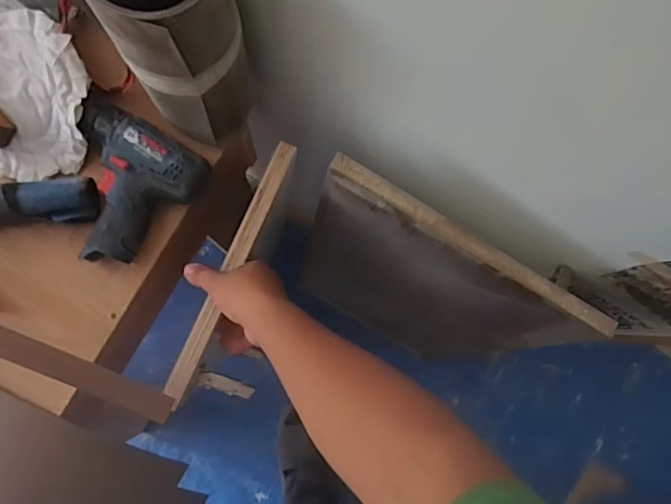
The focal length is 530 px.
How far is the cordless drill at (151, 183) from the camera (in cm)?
60.2
